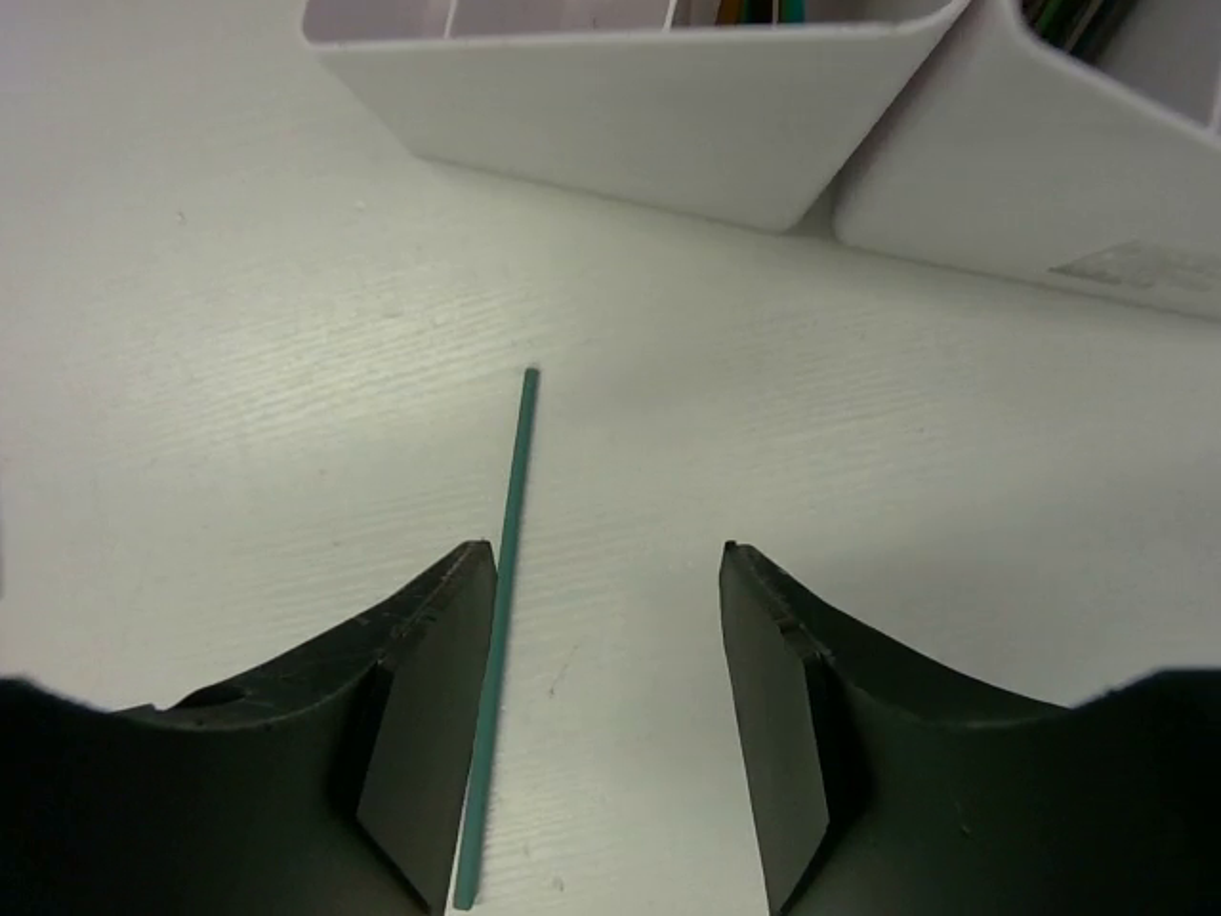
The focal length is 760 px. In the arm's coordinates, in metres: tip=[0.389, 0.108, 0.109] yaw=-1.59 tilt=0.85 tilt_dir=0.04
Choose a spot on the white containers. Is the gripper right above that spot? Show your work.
White containers: pixel (630, 98)
Where the gripper would land: (631, 515)
Offset right in the picture ≈ 0.005 m
Offset up in the picture ≈ 0.099 m
Picture right, in the arm's axes = (cos(yaw), sin(yaw)) = (cos(-1.59), sin(-1.59)) = (-0.019, -1.000)
Picture up, in the arm's axes = (-sin(yaw), cos(yaw)) = (1.000, -0.019)
Move = offset right × picture right + offset up × picture up = 0.005 × (-0.019, -1.000) + 0.099 × (1.000, -0.019) = (0.099, -0.007) m
Target = tip + move = (0.389, 0.108) + (0.099, -0.007) = (0.488, 0.101) m
Distance to move = √(0.099² + (-0.007)²) = 0.099 m
Lined up (within 0.02 m)? 0.099 ≥ 0.02, so no
